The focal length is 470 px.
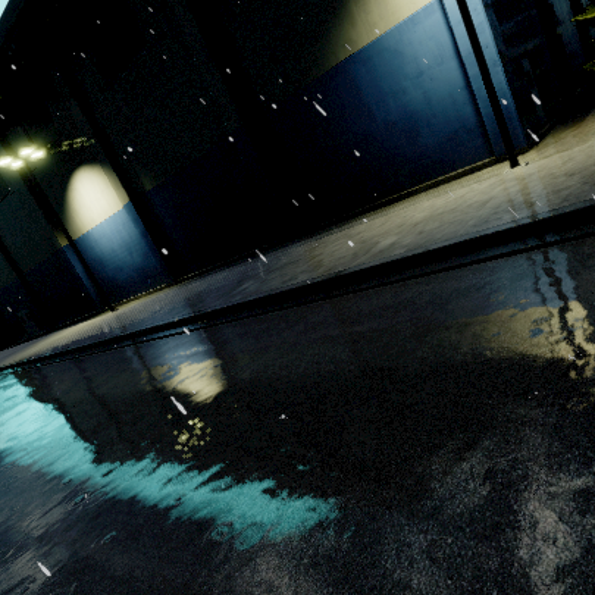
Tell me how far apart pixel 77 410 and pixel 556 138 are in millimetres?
14770

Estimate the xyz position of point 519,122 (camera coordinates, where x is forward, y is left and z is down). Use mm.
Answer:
(13840, -6657, -5216)

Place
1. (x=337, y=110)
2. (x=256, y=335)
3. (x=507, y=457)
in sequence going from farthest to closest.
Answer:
(x=337, y=110) → (x=256, y=335) → (x=507, y=457)

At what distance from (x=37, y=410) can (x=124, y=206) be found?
60.4 feet

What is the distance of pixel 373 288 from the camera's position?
307 inches

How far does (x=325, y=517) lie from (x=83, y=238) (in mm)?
33393

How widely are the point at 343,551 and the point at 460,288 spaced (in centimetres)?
403

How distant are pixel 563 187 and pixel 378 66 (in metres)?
10.8

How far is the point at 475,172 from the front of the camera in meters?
15.2

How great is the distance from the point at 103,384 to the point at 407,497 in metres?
9.13

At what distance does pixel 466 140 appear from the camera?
1540 centimetres

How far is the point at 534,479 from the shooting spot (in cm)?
253

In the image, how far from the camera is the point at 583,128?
13.3m

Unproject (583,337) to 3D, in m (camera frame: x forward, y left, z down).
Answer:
(3.61, -2.29, 0.32)

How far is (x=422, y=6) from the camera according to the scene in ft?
47.6

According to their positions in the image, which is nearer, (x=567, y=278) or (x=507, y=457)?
(x=507, y=457)

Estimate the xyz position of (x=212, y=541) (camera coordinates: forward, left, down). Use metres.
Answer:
(3.39, 0.61, 1.76)

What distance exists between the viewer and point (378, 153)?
17442 millimetres

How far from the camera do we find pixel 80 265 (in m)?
34.3

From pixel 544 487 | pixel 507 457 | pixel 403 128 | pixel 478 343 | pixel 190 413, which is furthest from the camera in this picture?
pixel 403 128

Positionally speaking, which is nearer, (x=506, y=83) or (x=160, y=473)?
(x=160, y=473)

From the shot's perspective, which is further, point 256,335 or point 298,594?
point 256,335

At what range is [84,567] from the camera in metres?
3.86
